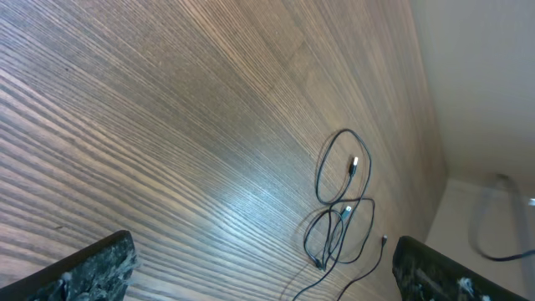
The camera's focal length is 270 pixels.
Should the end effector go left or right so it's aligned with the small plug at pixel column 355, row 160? Going by the photo, right.
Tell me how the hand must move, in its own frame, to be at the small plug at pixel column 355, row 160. It's 15.6 cm right, 15.5 cm down and 35.7 cm forward.
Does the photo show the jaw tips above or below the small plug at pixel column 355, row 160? In the photo, the jaw tips are below the small plug at pixel column 355, row 160.
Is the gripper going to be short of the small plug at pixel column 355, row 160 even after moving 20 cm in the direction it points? yes
